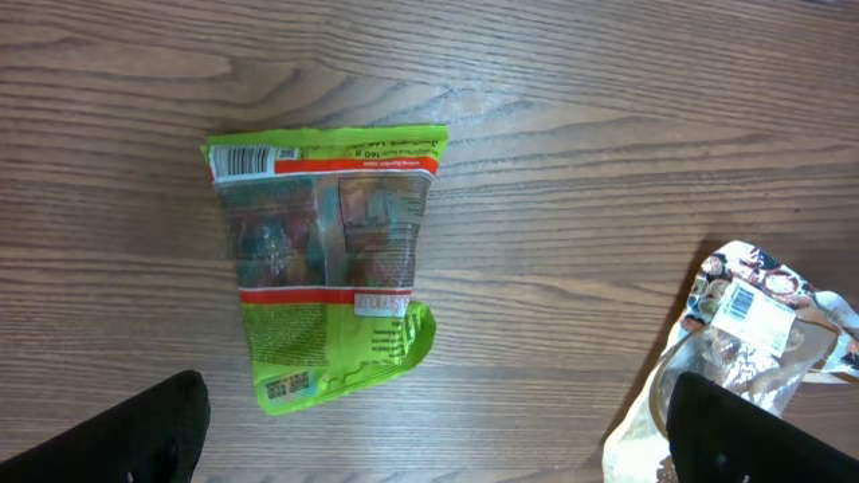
**In this wrist-cam shot, is the green packet at x=320, y=188 on the left or the right side of the fingers?**
Left

**would 400 mm of forward travel leave the gripper short of the green packet at x=320, y=188
(yes/no)**
No

